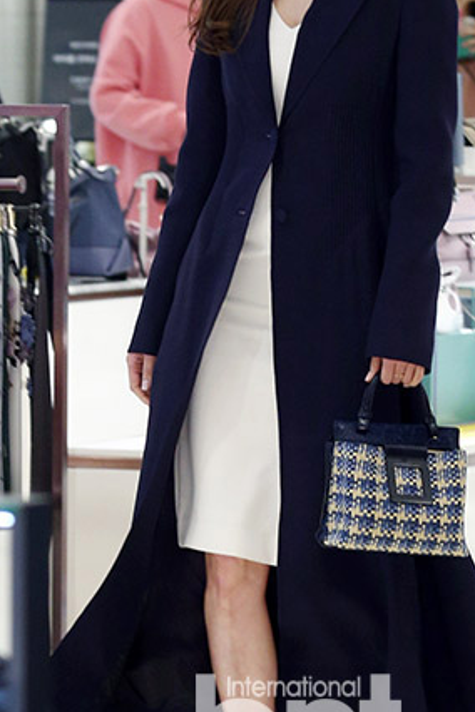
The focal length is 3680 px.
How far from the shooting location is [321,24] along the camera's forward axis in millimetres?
5619

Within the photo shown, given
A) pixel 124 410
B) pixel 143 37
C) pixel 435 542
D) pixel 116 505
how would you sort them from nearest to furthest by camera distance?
pixel 435 542 < pixel 116 505 < pixel 124 410 < pixel 143 37

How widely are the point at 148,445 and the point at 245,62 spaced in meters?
0.62

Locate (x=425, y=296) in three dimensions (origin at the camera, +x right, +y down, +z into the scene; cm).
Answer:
(28, -9, 552)

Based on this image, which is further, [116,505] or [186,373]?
[116,505]

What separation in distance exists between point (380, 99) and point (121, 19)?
6.10 meters

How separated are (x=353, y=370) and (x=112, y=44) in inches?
244

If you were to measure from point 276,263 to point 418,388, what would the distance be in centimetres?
30

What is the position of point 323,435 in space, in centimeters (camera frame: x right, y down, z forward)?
(13, 12, 565)

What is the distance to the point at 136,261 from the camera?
11155 mm

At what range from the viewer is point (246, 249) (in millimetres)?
5688

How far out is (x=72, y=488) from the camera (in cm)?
742

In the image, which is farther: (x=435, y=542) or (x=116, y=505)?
(x=116, y=505)

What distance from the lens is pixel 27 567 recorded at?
109 inches

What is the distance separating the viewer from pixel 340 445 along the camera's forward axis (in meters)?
5.47

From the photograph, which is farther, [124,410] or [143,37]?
[143,37]

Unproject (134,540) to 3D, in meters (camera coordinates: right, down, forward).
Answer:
(-0.16, 0.29, 5.79)

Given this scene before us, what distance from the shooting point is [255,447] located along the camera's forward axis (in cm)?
571

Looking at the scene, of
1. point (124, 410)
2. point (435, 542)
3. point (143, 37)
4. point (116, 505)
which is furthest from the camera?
point (143, 37)

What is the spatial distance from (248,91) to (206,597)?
821 mm

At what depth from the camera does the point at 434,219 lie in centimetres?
553

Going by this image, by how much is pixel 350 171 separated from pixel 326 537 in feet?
1.88

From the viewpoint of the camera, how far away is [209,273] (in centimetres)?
565
